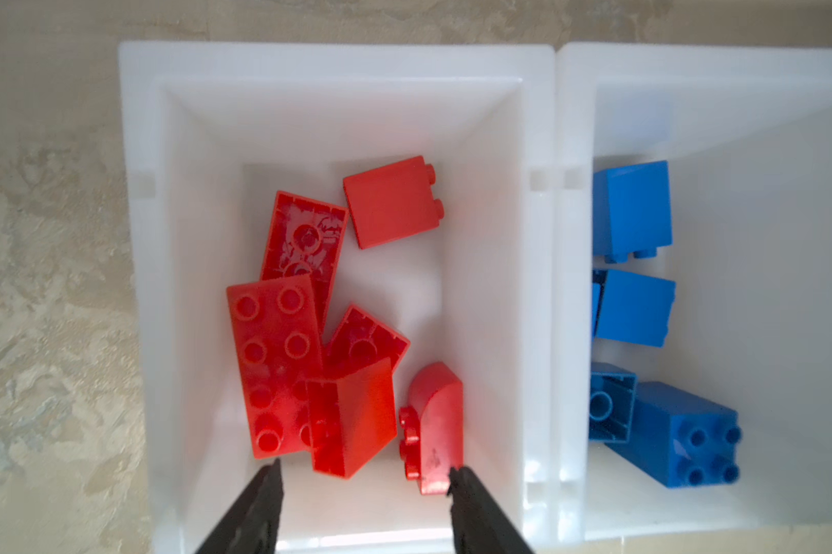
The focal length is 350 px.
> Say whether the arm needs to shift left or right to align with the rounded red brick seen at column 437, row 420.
Right
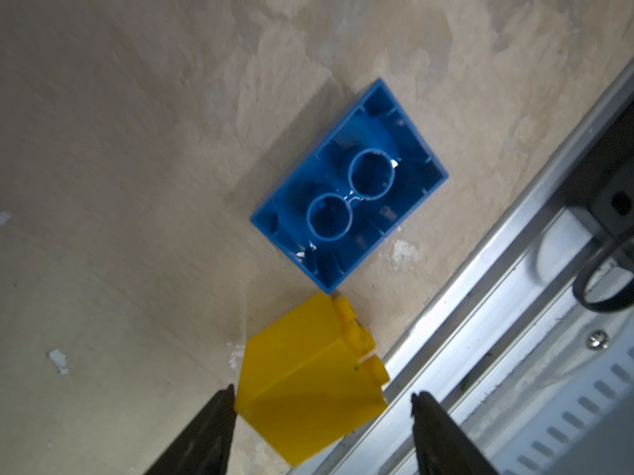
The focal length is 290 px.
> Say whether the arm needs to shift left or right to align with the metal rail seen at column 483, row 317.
Right
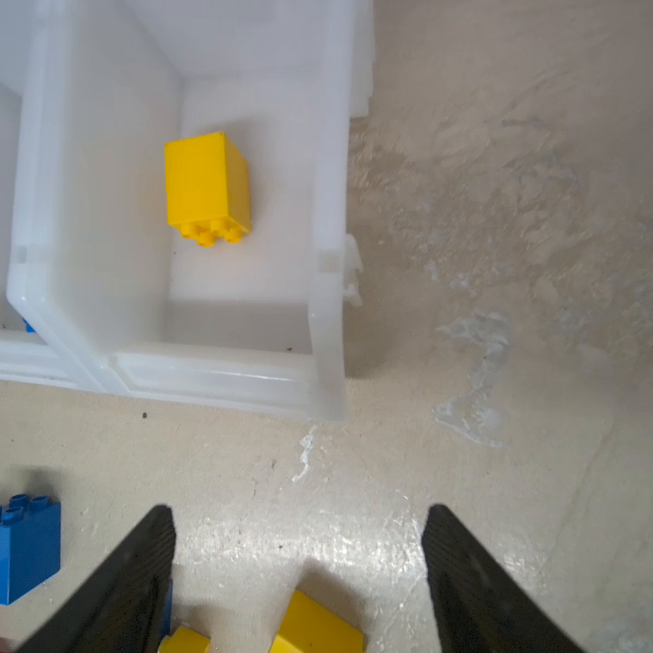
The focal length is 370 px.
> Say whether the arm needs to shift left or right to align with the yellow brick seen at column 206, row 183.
Left
